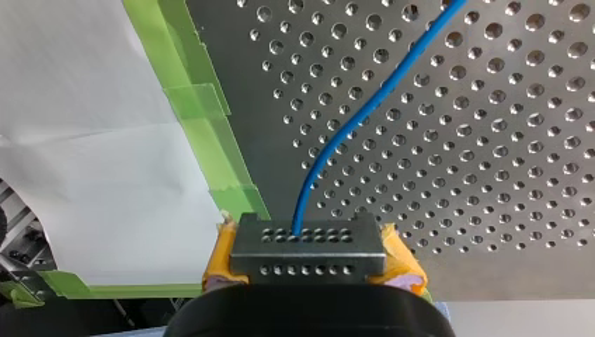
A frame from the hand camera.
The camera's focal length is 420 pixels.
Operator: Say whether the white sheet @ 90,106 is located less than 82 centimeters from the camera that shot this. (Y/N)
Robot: Y
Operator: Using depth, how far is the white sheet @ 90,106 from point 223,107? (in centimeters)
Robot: 11.5 centimeters
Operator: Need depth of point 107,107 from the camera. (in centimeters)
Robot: 32.7 centimeters
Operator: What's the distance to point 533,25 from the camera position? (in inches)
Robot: 8.8 inches
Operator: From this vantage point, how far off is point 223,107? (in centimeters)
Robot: 29.8 centimeters
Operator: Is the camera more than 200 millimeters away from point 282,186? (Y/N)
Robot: Y
